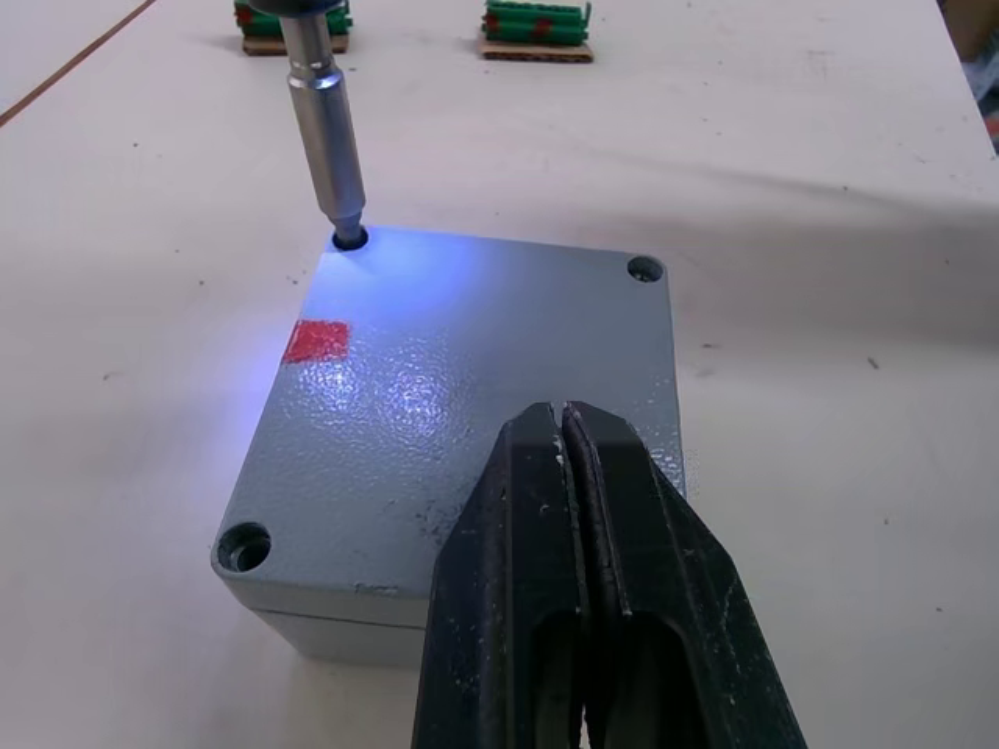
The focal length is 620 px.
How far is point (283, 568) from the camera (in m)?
0.090
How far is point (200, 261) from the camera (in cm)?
19.0
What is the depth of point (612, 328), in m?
0.120
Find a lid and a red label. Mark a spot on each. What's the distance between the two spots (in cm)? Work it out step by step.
Lid: pixel (469, 406), depth ≈ 10.8 cm
Red label: pixel (319, 339), depth ≈ 11.4 cm
Offset across the image ≈ 3.1 cm
Depth offset = 11.4 - 10.8 = 0.6 cm
Straight-line distance = √(offset across the image² + depth offset²) = √(3.1² + 0.6²) = 3.2 cm
